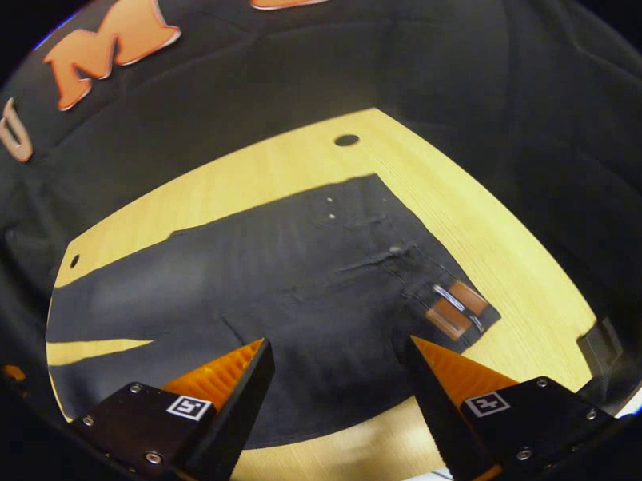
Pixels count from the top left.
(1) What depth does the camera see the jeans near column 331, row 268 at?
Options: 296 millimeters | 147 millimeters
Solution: 296 millimeters
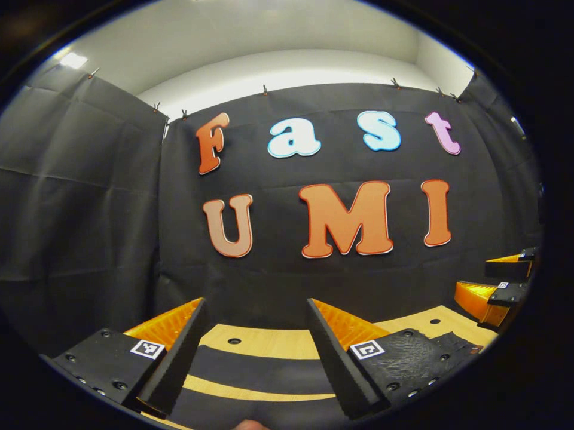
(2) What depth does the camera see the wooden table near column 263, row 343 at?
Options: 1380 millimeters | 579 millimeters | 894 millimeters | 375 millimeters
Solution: 579 millimeters
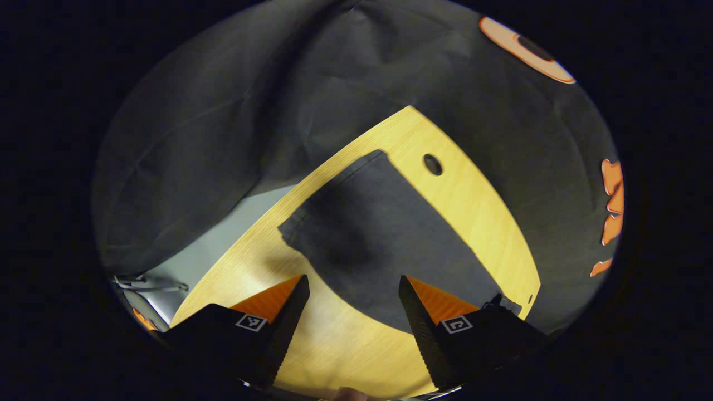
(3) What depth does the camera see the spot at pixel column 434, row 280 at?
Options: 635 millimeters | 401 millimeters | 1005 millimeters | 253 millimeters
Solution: 253 millimeters
